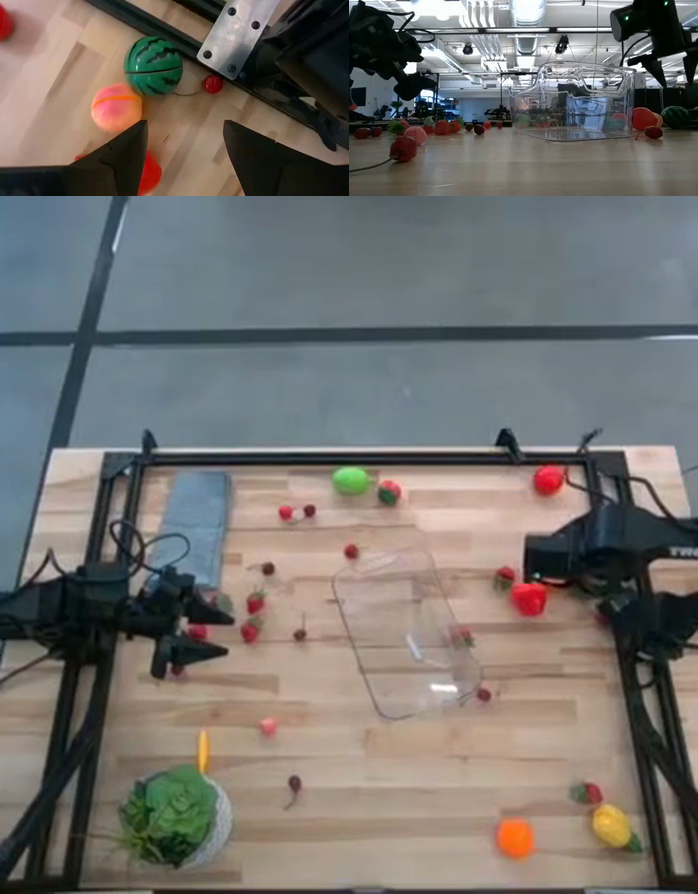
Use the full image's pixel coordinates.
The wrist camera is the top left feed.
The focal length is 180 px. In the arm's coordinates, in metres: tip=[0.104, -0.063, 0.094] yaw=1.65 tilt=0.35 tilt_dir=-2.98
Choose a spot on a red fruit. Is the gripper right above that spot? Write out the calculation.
Red fruit: at (150, 171)
Going straight down, the gripper lands at: (184, 110)
Error right in the image ≈ -0.037 m
Error up in the image ≈ -0.062 m
Image right, in the arm's axes = (cos(yaw), sin(yaw)) = (cos(1.65), sin(1.65)) = (-0.079, 0.997)
Image up, in the arm's axes = (-sin(yaw), cos(yaw)) = (-0.997, -0.079)
Move = error right * image right + error up * image up = -0.037 * (-0.079, 0.997) + (-0.062) * (-0.997, -0.079) = (0.065, -0.032) m
New position = tip + move = (0.104, -0.063) + (0.065, -0.032) = (0.169, -0.095) m
Length of the move = sqrt(0.065^2 + (-0.032)^2) = 0.072 m
Lined up (within 0.02 m)? 0.072 >= 0.02, so no
